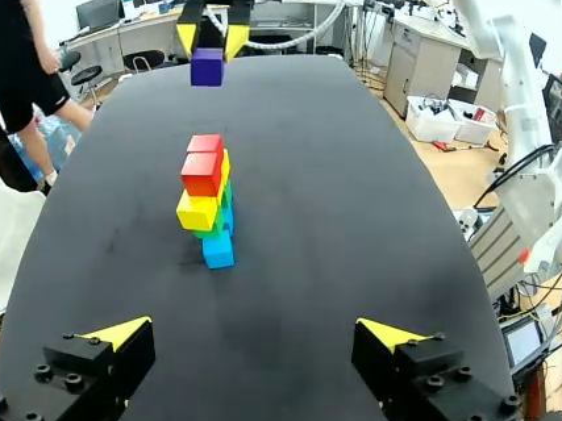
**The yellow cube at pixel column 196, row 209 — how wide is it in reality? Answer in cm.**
Approx. 3.8 cm.

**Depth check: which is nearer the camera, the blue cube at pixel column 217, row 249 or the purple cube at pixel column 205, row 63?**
The purple cube.

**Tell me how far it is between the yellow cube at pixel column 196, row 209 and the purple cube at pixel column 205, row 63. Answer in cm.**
Approx. 13.9 cm.

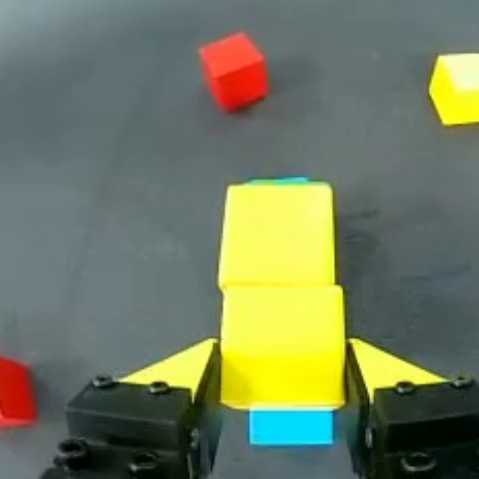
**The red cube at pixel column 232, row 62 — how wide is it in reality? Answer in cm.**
Approx. 3.3 cm.

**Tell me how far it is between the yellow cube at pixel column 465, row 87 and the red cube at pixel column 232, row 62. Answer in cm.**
Approx. 13.3 cm.

